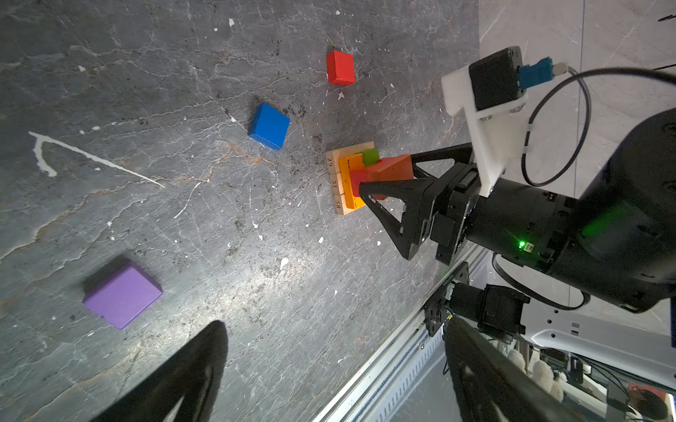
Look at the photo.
i want the red cube at (339,60) where the blue wooden cube at (271,122) is. how far left/right, up/down and forward/back in camera terms? (Unit: mm)
left by 64 mm, down by 81 mm, back by 49 mm

So in this frame, is the gripper off to the right or the left of the purple cube at (123,296)?
right

compared to the purple cube at (123,296), is the red cube at (339,60) farther from or closer to the camera?
farther

The purple cube at (123,296) doesn't move. Which direction in the frame, up or down, does the red cube at (339,60) have to travel to reach it?
down

